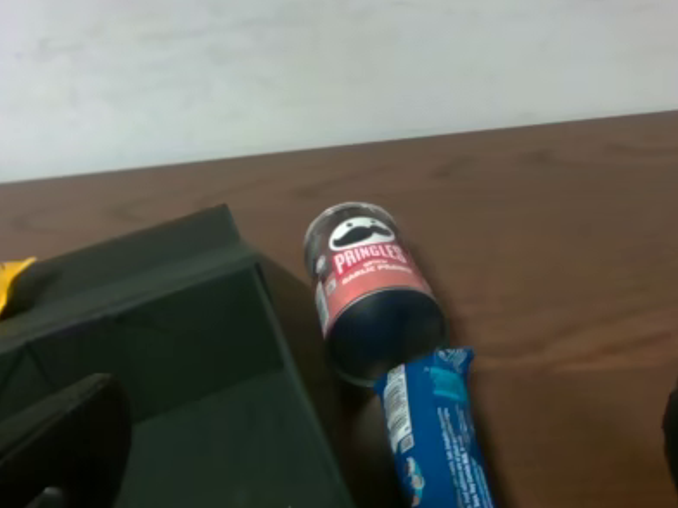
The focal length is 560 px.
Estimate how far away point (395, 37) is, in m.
0.550
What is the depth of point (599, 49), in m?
0.552
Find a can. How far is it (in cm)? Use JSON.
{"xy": [381, 315], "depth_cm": 29.1}
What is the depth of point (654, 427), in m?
0.273
